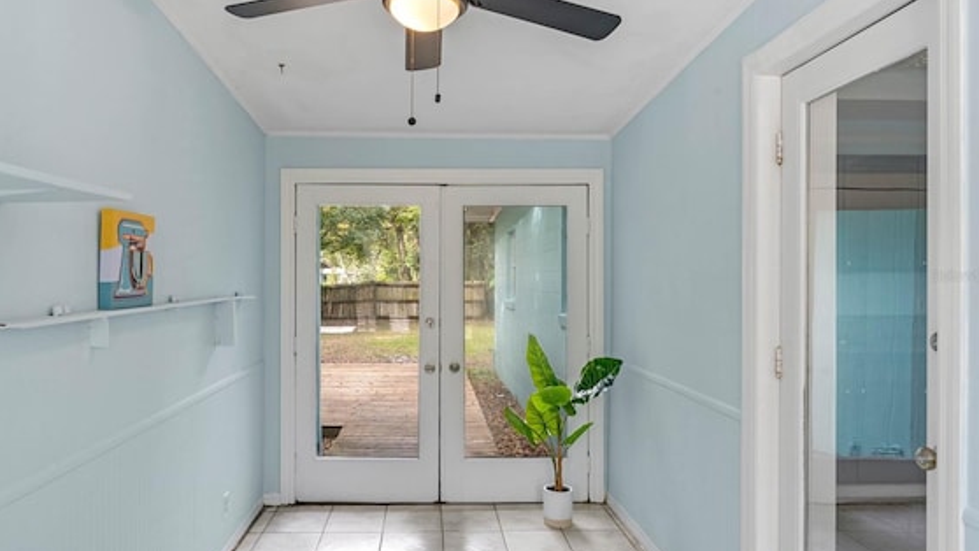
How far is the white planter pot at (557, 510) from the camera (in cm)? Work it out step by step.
Edges: (552, 486), (552, 528)
True size ~ 23.6 cm
Apparent size = 528 - 486 = 42 px
Focal length ~ 670 px
Depth = focal length * true size / apparent size = 670 * 23.6 / 42 = 376.5 cm
